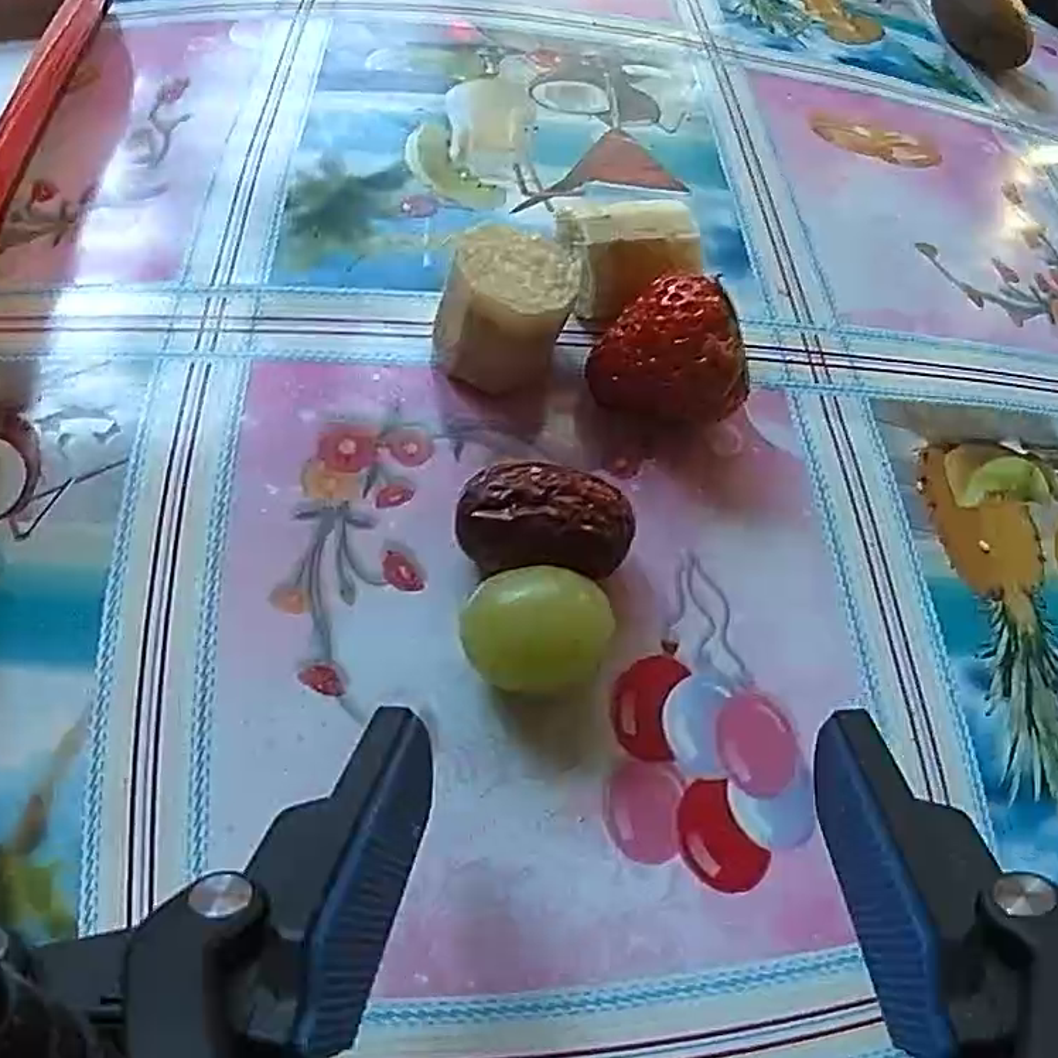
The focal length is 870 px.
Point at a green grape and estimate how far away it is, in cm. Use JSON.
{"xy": [533, 627], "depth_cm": 13.5}
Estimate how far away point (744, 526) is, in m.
0.18
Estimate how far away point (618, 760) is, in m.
0.14
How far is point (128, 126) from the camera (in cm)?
19.8
